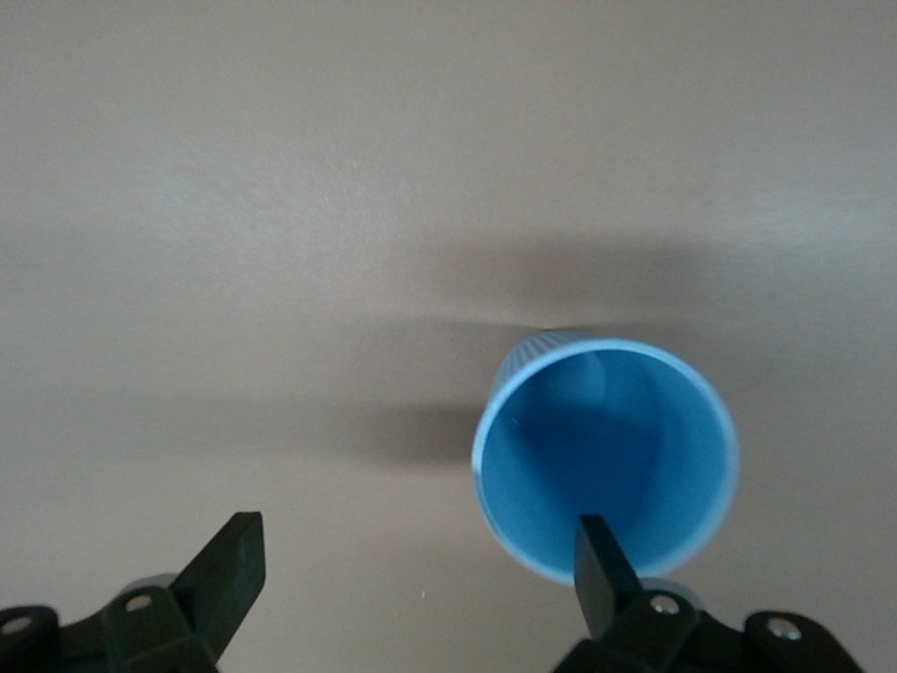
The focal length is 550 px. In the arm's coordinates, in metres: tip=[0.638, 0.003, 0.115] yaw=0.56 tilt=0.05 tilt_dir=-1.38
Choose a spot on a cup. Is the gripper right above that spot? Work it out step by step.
Cup: at (608, 428)
Spot straight below the gripper: (436, 436)
Gap right in the picture ≈ 0.084 m
Gap up in the picture ≈ 0.005 m
Picture right, in the arm's axes = (cos(yaw), sin(yaw)) = (cos(0.56), sin(0.56)) = (0.847, 0.531)
Picture up, in the arm's axes = (-sin(yaw), cos(yaw)) = (-0.531, 0.847)
Move = gap right × picture right + gap up × picture up = 0.084 × (0.847, 0.531) + 0.005 × (-0.531, 0.847) = (0.068, 0.049) m
Target = tip + move = (0.638, 0.003) + (0.068, 0.049) = (0.706, 0.052) m
Distance to move = √(0.068² + 0.049²) = 0.084 m
Lined up (within 0.02 m)? 0.084 ≥ 0.02, so no
